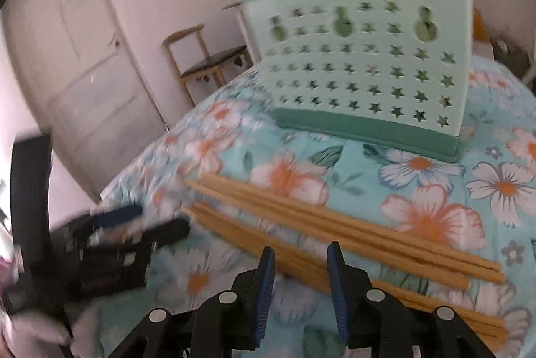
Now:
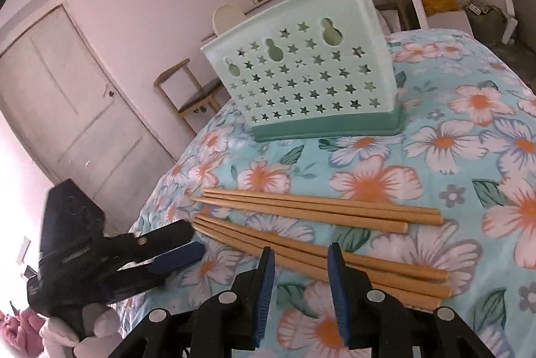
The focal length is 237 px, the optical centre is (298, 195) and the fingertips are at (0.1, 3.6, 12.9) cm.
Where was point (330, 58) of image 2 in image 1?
[412, 55]
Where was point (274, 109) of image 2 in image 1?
[315, 93]
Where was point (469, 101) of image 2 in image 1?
[527, 147]
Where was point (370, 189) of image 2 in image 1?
[430, 226]
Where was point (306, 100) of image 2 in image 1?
[360, 94]
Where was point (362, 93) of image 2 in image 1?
[433, 106]
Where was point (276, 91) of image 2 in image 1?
[325, 73]
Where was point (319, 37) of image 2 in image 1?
[409, 26]
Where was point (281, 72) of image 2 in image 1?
[342, 52]
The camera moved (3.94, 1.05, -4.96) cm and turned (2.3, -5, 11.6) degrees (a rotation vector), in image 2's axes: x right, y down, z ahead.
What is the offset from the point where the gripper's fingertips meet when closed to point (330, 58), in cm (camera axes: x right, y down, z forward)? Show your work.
In image 1: (412, 55)
Lens distortion: too large to triangulate
Depth ~ 17.0 cm
Right of the camera ~ 2.6 cm
Down from the camera ~ -11.2 cm
From the fingertips = (right, down, depth) - fingertips = (2.6, -11.2, 17.0) - (0.1, 3.6, 12.9) = (2.5, -14.8, 4.1) cm
Between the fingers? no
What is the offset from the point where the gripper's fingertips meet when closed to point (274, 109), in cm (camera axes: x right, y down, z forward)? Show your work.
In image 1: (315, 93)
Lens distortion: small
Without the rotation = (315, 93) rotated by (-2.3, 5, -11.6) degrees = (316, 100)
Parallax in x = 316 - 274 = 42 px
Pixels from centre = 316 - 298 = 18 px
Depth = (focal length * move right - pixels from centre * move ahead) / parallax = (237 * 3.94 - 18 * (-4.96)) / 42 = (933.78 - (-89.28)) / 42 = 1023.06 / 42 = 24.4 cm
Right of the camera ~ -2.6 cm
Down from the camera ~ -9.3 cm
From the fingertips = (right, down, depth) - fingertips = (-2.6, -9.3, 24.4) - (0.1, 3.6, 12.9) = (-2.7, -12.9, 11.5) cm
Between the fingers? no
